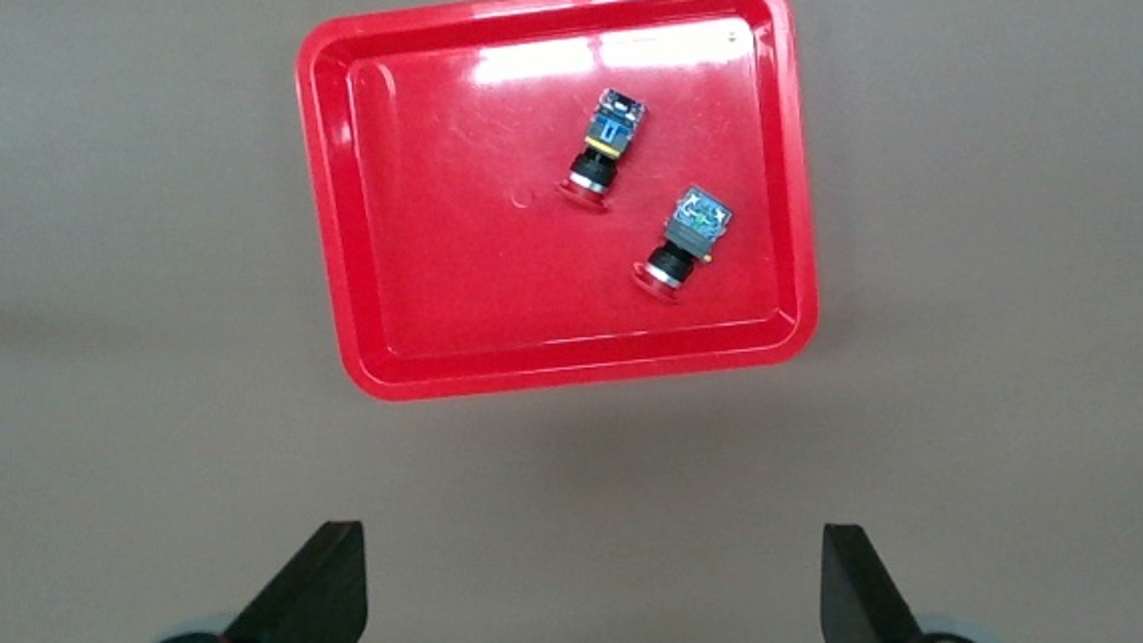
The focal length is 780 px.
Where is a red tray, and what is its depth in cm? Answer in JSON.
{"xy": [472, 284], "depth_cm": 55.7}
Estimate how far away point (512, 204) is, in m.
0.55
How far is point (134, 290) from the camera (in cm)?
56.6
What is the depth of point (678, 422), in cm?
56.4
